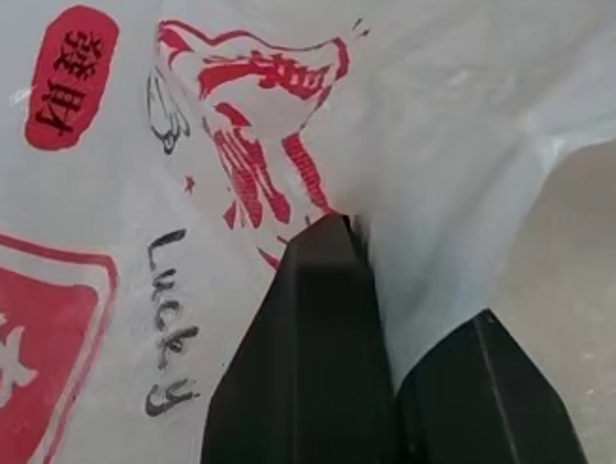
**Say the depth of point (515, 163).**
around 0.073 m

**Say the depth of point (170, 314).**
around 0.135 m

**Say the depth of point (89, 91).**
around 0.145 m

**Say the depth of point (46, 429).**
around 0.136 m

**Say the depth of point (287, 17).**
around 0.132 m

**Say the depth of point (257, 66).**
around 0.128 m

